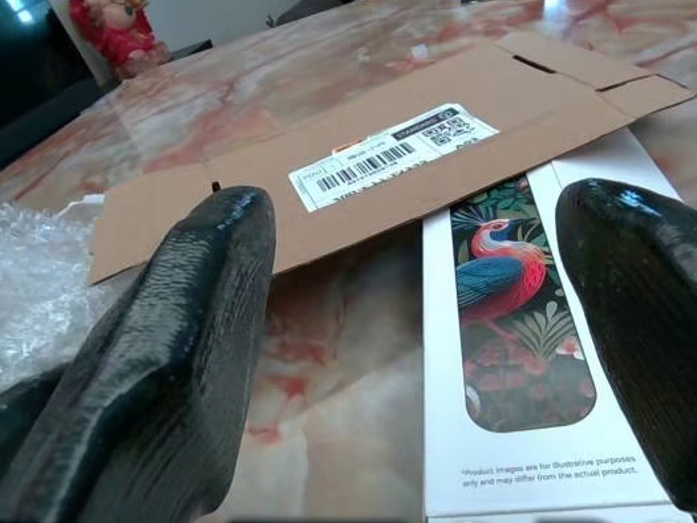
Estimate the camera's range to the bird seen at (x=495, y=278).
About 19.4 centimetres.

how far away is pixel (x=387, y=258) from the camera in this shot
About 26.9 centimetres.

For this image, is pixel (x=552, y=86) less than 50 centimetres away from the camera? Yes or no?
Yes.

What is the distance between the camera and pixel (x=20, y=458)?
About 5.3 centimetres.

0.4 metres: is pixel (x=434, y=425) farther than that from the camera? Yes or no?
No.

